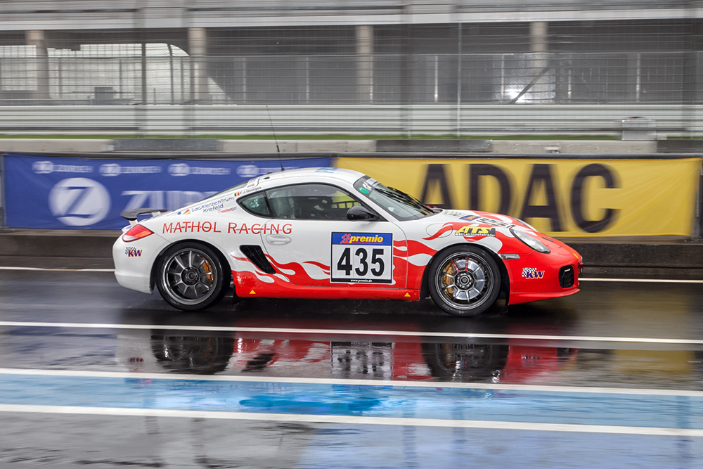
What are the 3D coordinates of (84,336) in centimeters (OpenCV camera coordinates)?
(-220, 84, 639)

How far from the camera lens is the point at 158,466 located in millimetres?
3814

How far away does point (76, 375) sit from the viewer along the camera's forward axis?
17.3 ft

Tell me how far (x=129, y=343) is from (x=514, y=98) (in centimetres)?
986

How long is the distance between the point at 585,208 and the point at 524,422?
5.79 meters

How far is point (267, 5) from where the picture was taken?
15.2m

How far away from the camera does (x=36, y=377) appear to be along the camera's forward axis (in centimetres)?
526

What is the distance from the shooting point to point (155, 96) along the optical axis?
14.7 metres

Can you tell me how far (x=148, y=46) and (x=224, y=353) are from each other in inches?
406

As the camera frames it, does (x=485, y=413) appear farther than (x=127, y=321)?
No

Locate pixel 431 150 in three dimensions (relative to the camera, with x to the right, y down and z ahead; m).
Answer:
(1.48, -1.55, 14.26)

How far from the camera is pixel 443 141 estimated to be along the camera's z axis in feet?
46.8

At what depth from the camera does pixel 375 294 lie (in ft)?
22.7

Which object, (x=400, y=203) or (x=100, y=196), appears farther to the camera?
(x=100, y=196)

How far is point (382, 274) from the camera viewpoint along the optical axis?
22.7 feet

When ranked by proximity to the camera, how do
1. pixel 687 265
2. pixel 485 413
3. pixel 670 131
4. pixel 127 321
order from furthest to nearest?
pixel 670 131 > pixel 687 265 > pixel 127 321 > pixel 485 413

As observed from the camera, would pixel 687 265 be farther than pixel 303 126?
No

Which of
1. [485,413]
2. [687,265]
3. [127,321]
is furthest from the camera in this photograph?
[687,265]

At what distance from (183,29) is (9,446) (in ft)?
39.5

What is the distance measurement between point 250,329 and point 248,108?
8798 millimetres

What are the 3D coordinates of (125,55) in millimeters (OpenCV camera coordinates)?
(-4293, -3392, 14734)

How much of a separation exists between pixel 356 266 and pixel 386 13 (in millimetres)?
8562

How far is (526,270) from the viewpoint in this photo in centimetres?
679
